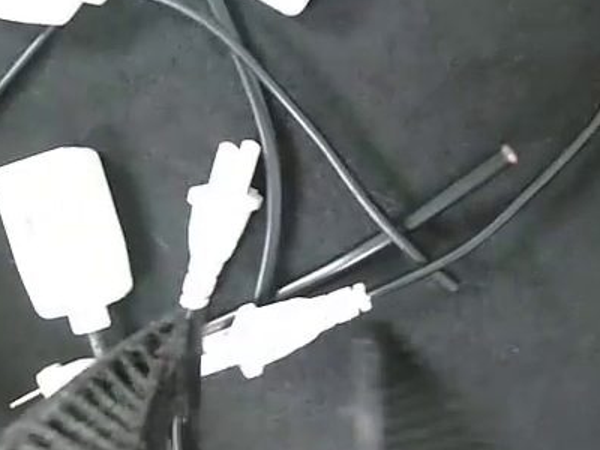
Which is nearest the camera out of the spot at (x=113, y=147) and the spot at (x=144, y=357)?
spot at (x=144, y=357)

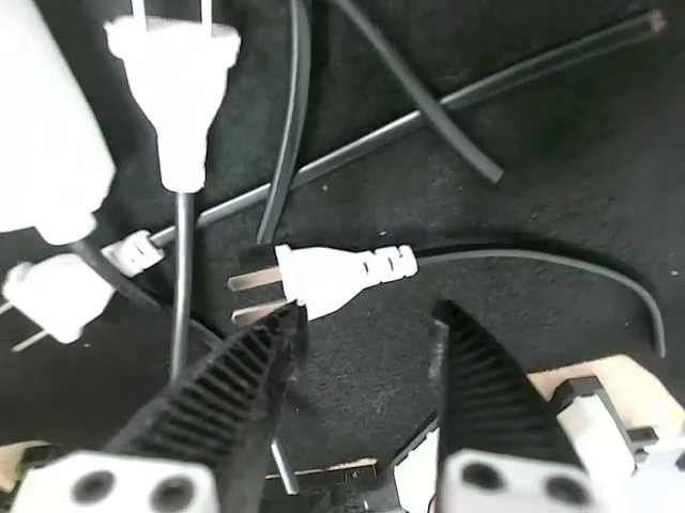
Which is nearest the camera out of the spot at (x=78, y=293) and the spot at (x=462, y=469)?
spot at (x=462, y=469)

